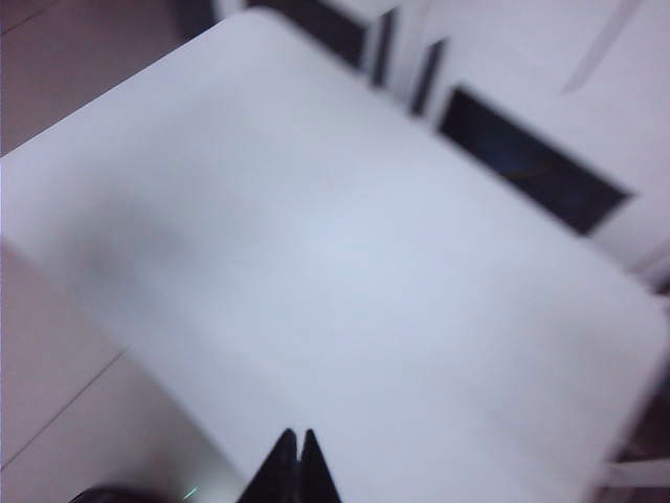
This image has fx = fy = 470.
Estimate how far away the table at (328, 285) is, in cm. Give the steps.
Physical size ≈ 44.8 cm
Endpoints: (215, 442), (435, 139)
Size in pixels = √((435 − 215)² + (442 − 139)²) = 374 px
Distance from the camera = focal length × physical size / size in pixels = 470 × 44.8 / 374 = 56.3 cm
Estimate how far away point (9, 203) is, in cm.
54.9
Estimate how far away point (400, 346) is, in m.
0.51
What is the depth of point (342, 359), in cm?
49.7
